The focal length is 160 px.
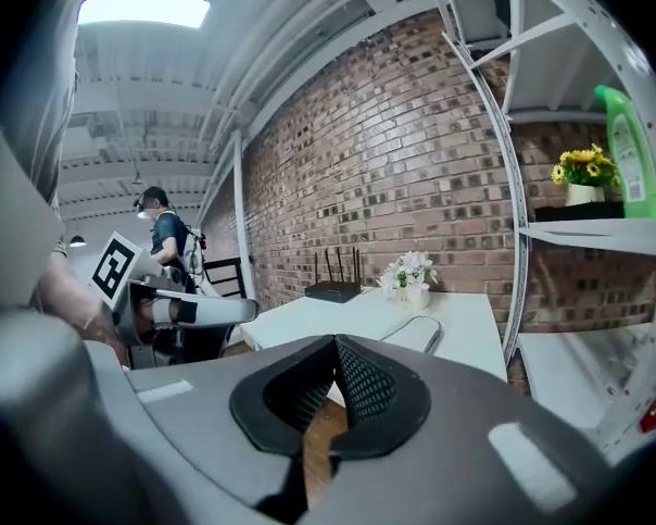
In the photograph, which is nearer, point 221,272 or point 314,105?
point 314,105

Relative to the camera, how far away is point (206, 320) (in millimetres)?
127

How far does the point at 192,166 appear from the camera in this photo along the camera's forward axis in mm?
2464

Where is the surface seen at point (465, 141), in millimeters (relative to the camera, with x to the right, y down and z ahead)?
(546, -476, 428)

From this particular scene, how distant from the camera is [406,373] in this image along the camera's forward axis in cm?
5.3

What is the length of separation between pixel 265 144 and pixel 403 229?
5.335 feet

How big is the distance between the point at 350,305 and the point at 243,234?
152.7cm

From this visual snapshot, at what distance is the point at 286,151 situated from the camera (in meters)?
1.184

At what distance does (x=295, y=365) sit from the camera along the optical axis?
0.067m

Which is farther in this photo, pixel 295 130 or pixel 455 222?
pixel 295 130

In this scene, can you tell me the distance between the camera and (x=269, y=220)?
1.507 metres

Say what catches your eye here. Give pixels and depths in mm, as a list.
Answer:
- bag (414, 328): 370 mm

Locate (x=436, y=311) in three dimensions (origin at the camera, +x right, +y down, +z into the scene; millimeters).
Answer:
(366, 171, 483)

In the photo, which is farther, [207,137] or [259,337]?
[207,137]

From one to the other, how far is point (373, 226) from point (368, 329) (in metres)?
0.524

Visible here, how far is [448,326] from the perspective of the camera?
15.10 inches

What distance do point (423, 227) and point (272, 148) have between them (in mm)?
1512

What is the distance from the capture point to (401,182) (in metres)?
0.657
